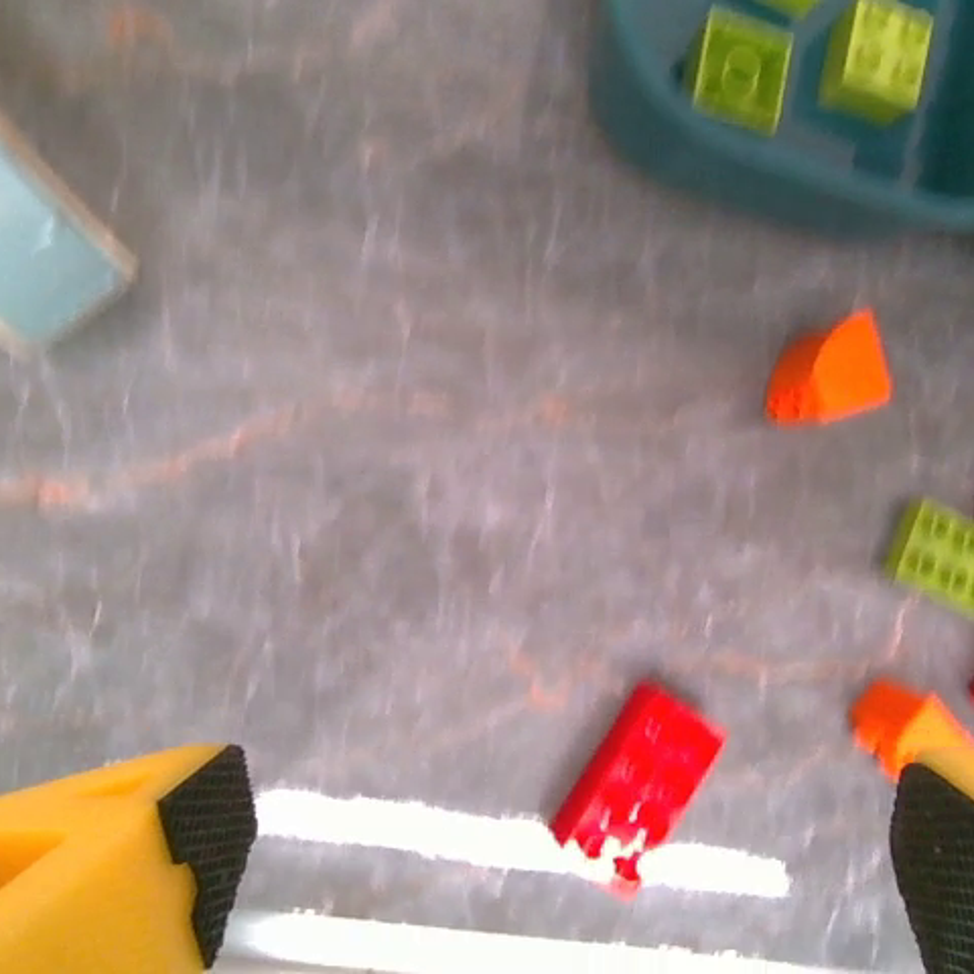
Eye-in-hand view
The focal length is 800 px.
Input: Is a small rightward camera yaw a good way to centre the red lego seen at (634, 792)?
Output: yes
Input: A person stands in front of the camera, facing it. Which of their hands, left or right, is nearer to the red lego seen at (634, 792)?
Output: left
